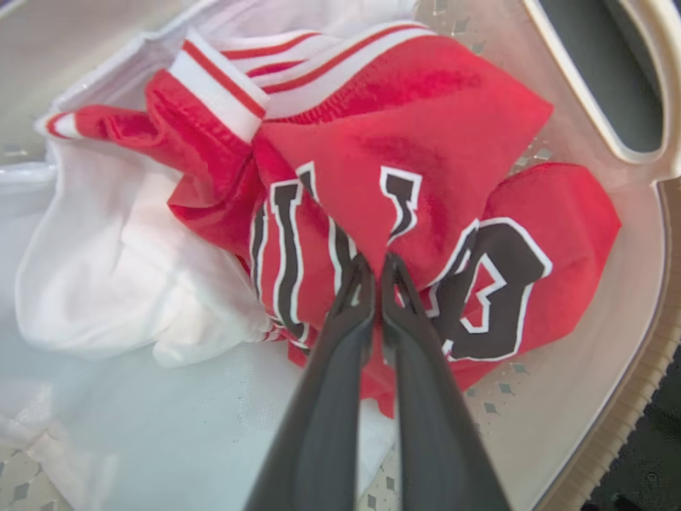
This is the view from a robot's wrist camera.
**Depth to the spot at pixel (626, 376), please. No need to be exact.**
About 14cm.

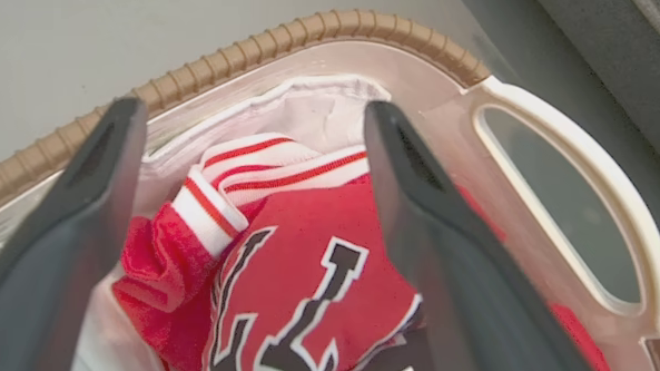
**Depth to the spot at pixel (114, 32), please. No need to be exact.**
About 31cm.

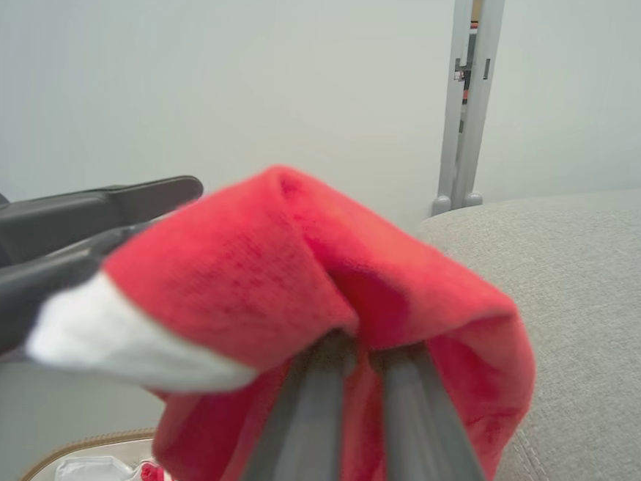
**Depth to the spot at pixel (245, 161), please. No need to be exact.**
About 70cm.

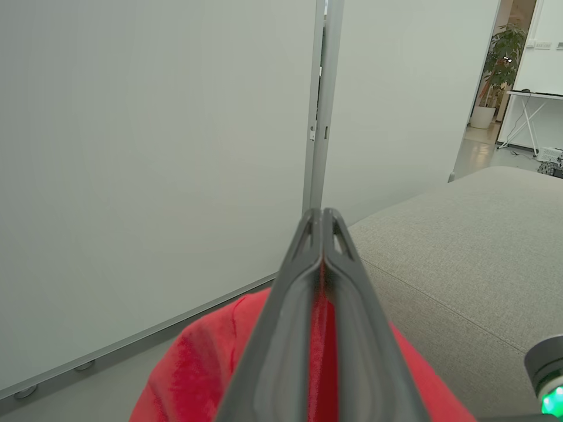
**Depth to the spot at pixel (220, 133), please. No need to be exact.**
About 60cm.

